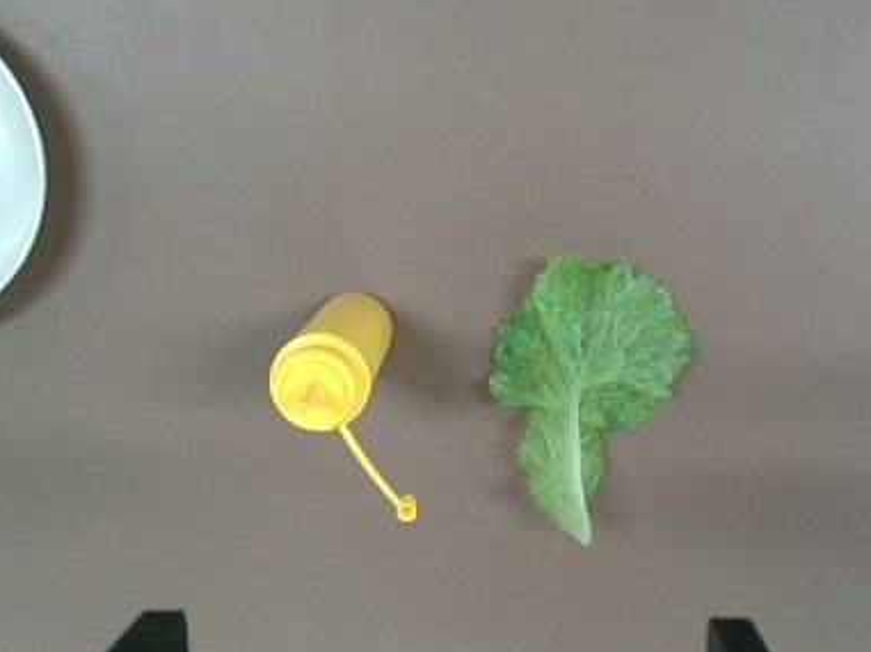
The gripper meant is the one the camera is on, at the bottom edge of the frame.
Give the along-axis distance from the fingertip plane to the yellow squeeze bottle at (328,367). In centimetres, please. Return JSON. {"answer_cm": 25}
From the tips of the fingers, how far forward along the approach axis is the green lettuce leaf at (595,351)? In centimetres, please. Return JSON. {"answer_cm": 38}
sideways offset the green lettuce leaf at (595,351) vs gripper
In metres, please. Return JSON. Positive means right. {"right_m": 0.06}
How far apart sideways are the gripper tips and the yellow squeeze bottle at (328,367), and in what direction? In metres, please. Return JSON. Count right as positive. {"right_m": -0.07}
